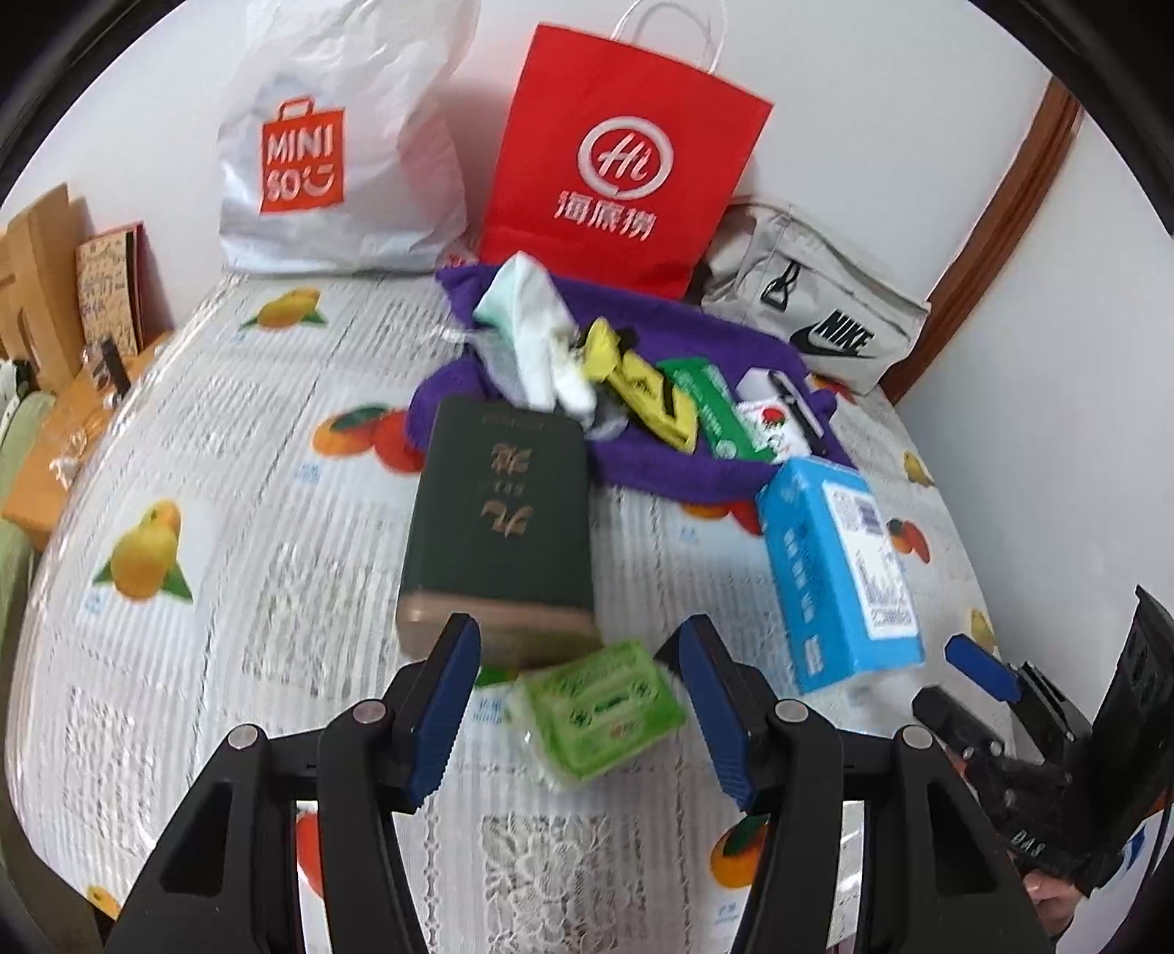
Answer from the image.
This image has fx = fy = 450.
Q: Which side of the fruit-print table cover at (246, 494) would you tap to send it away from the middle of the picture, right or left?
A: right
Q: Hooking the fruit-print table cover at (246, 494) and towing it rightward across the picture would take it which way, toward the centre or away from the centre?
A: toward the centre
